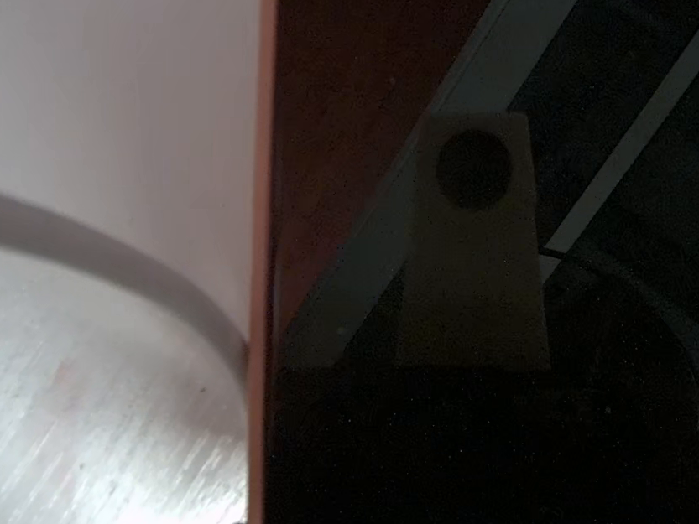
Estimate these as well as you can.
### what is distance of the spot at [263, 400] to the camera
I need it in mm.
87 millimetres

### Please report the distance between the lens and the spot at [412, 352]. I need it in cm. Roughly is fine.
8 centimetres

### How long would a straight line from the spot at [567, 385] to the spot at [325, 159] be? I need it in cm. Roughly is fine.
5 centimetres

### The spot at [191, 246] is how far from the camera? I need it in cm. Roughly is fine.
11 centimetres

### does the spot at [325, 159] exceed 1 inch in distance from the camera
yes

